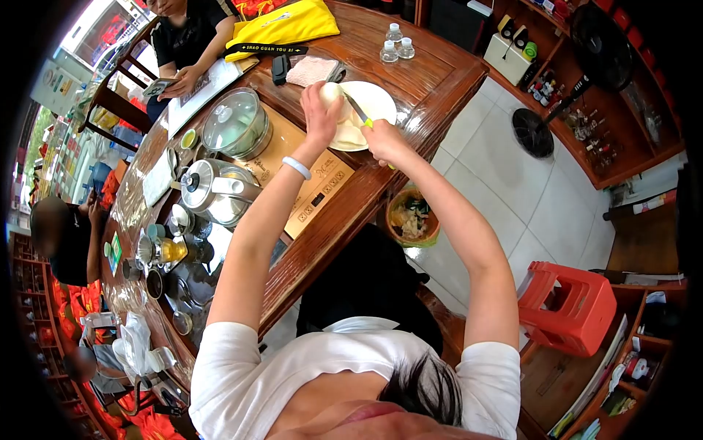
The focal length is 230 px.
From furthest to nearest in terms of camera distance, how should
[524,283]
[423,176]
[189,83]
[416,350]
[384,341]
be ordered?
[524,283]
[189,83]
[423,176]
[384,341]
[416,350]

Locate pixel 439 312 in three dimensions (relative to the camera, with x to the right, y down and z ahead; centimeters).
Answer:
(18.3, 19.0, 40.8)

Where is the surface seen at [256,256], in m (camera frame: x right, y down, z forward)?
(-0.135, 0.053, 0.303)

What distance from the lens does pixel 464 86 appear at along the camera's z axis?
0.43 metres

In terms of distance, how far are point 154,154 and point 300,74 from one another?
1.894ft

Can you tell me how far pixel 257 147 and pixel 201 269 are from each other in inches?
13.78

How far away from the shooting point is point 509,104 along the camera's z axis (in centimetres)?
100.6

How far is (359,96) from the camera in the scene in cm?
43.1

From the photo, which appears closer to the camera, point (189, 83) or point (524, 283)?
point (189, 83)

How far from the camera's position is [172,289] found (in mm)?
481

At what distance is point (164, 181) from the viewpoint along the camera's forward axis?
0.48 metres

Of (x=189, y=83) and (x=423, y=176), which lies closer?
(x=423, y=176)

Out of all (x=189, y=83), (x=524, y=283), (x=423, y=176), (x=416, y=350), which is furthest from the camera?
(x=524, y=283)

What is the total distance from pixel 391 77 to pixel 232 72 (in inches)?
18.51

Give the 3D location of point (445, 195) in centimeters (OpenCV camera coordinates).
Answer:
(13.3, -3.4, 29.3)

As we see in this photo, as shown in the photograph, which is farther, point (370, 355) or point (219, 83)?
point (219, 83)

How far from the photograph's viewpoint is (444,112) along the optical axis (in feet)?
1.41

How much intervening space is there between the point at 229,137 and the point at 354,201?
33.8 cm

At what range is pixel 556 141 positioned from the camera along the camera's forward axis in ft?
2.99

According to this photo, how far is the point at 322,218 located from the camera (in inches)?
17.15

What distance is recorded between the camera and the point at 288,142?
537 millimetres

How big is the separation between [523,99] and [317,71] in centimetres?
137.9

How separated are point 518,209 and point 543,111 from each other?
0.71 meters
